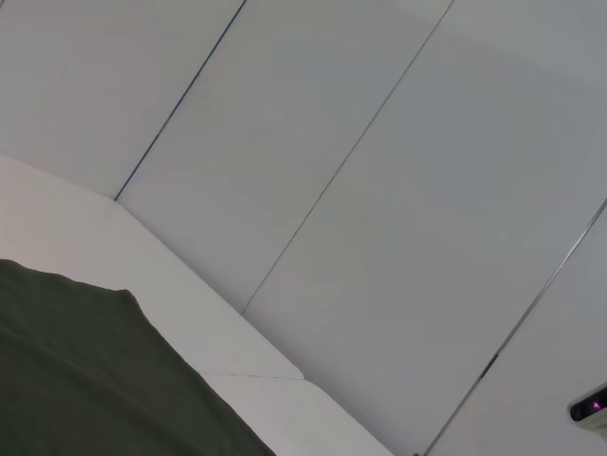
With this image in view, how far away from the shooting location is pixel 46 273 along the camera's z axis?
627 mm

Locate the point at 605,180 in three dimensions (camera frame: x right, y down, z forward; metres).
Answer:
(0.445, -0.074, 0.843)

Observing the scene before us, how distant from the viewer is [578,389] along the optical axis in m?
0.793

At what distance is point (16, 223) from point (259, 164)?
0.476 metres

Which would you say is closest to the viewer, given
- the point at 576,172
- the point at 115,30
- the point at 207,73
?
the point at 576,172

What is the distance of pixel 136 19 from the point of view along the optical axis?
1.034m

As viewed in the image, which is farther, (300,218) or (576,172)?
(300,218)

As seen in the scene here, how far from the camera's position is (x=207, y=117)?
1167 mm

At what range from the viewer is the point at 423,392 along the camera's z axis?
88.1 centimetres

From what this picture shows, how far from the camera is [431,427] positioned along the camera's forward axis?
0.863 meters

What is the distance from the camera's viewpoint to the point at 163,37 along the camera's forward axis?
109.2cm

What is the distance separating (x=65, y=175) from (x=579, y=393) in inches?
36.66

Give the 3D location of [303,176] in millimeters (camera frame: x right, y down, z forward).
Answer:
(10, -102, 1056)

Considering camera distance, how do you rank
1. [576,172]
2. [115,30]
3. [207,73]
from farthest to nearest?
[207,73]
[115,30]
[576,172]

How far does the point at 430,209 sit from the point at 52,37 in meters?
0.673

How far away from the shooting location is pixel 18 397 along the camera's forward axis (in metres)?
0.411

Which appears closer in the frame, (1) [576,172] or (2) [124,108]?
(1) [576,172]

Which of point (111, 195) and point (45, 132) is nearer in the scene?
point (45, 132)

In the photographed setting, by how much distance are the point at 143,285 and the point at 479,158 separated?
0.555m

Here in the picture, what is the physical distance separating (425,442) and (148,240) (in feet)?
1.941

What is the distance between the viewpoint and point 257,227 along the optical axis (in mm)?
1074

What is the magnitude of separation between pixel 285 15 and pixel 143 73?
296 mm

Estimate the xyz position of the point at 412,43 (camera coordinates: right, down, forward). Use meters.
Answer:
(0.201, -0.331, 1.019)
